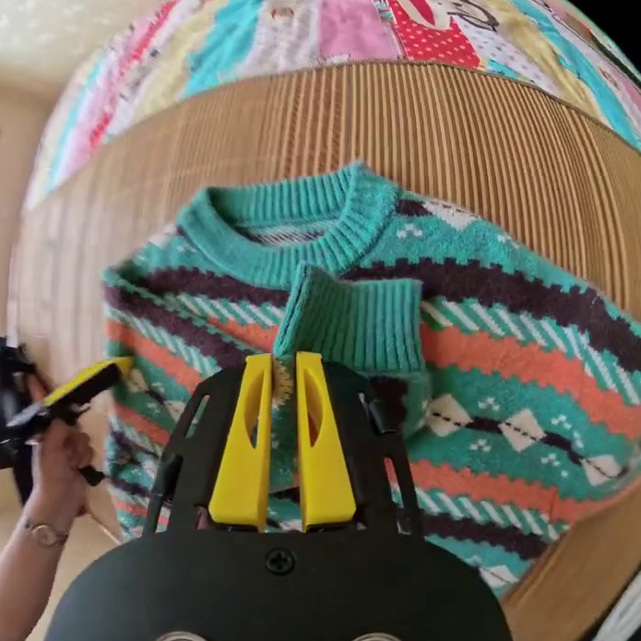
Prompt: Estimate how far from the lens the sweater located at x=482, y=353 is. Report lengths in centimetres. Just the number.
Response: 15.2

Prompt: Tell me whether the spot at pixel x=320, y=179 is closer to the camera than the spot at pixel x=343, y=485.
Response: no

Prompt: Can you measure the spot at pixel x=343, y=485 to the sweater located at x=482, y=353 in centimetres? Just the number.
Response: 13.6

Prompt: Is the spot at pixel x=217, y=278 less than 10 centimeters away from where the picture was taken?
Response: no

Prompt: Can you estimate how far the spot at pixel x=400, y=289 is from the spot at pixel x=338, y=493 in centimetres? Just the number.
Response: 12.6

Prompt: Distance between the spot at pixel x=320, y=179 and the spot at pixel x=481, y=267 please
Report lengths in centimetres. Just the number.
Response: 12.8

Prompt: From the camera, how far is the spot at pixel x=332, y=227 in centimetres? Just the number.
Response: 18.2

